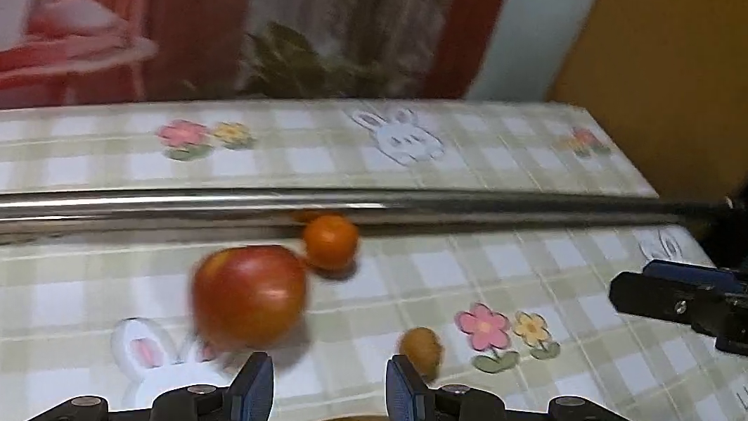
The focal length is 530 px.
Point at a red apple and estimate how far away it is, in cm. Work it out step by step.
Position in the image: (249, 293)
Edge pixels: (191, 300), (306, 295)
Apparent span = √((306 - 191)² + (300 - 295)²) = 115 px
Physical span ≈ 6.3 cm
Distance from the camera = focal length × physical span / apparent span = 530 × 6.3 / 115 = 29.0 cm
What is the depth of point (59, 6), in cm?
49.3
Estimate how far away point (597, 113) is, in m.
0.629
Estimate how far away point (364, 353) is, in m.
0.318
